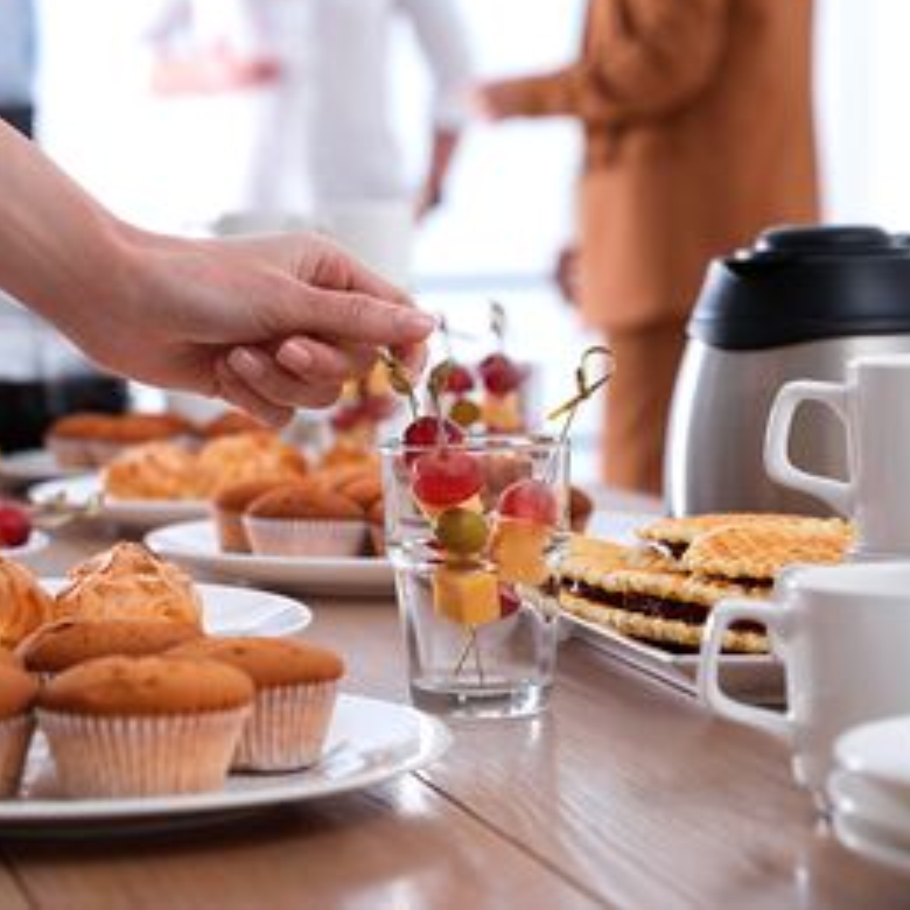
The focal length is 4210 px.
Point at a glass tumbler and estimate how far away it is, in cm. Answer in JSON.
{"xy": [477, 568], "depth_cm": 152.9}
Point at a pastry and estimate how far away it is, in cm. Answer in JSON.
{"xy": [645, 596], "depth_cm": 157.6}
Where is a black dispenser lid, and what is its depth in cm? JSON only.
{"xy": [824, 288], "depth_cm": 188.8}
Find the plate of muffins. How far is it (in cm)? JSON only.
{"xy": [71, 736], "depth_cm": 131.3}
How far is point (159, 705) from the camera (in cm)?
130.2
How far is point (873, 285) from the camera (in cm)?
188.5
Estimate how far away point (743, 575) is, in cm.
154.8
